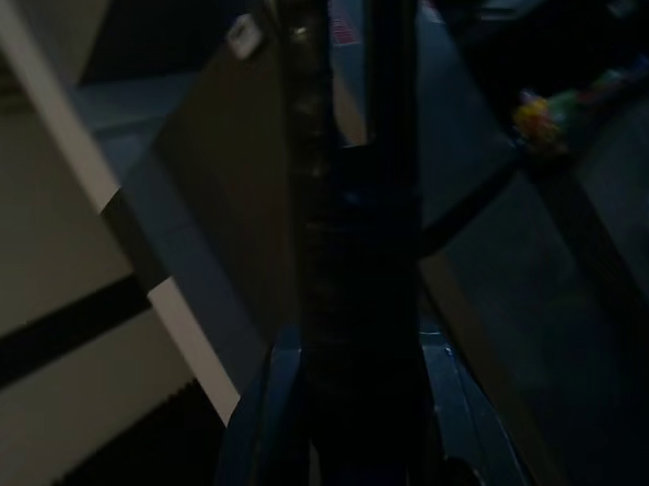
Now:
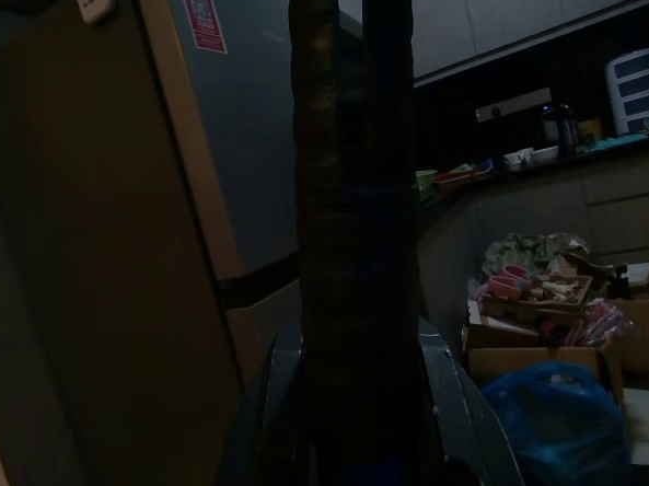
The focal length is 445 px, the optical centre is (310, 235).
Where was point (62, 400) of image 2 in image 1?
hidden
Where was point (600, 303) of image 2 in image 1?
out of view
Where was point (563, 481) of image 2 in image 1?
out of view
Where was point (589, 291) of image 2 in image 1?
out of view
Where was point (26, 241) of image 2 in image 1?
[232, 251]
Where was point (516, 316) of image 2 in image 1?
out of view
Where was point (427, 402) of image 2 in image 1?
on the gripper
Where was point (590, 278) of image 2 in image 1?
out of view
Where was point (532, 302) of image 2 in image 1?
out of view
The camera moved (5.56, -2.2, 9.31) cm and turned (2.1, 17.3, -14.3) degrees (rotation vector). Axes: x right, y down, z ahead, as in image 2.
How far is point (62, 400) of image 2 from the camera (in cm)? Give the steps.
Same point in image 1: hidden, so can't triangulate
Estimated depth ≈ 84.8 cm
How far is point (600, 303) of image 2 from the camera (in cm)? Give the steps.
Same point in image 1: out of view, so can't triangulate
Estimated depth ≈ 134.3 cm
